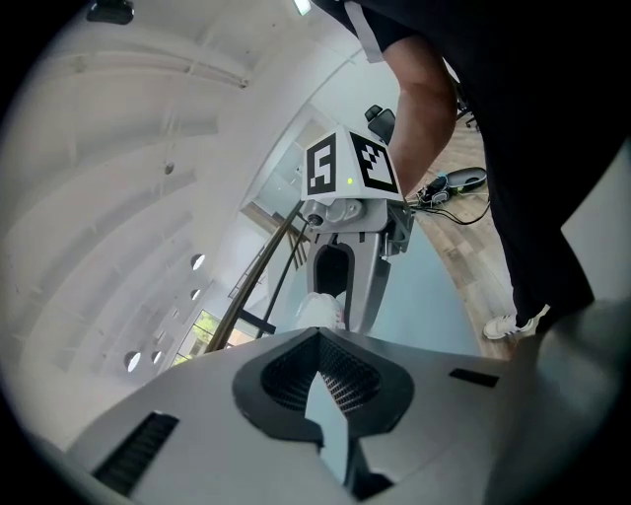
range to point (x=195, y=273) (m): 5.19
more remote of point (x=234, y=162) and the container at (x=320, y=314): point (x=234, y=162)
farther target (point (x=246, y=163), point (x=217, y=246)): point (x=217, y=246)
